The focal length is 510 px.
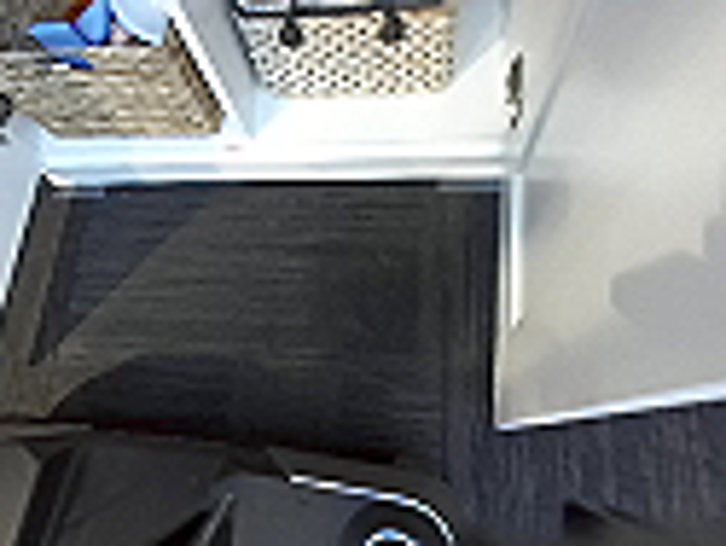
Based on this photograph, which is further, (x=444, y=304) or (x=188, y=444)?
(x=444, y=304)

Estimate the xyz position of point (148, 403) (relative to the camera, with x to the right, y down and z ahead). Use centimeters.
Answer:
(-34.4, 21.0, 78.4)

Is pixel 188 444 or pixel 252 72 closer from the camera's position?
pixel 188 444

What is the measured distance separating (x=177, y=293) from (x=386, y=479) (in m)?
0.496

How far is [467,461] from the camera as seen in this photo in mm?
727

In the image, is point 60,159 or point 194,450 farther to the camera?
point 60,159

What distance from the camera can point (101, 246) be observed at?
0.876 m

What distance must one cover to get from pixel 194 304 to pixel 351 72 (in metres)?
0.445

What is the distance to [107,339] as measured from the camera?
82.1 centimetres

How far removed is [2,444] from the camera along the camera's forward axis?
20.37 inches

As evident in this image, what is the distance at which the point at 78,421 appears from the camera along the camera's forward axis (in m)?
0.785

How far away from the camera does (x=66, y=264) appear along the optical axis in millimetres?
870

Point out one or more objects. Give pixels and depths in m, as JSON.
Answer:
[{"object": "paler woven basket", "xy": [345, 49], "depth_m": 0.719}]

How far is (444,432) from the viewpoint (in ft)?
2.425

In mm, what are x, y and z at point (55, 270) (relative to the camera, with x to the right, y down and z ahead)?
(-555, -5, 870)

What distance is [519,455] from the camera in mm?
724

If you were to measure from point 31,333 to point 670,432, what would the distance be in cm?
99.8

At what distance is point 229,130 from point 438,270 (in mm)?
402
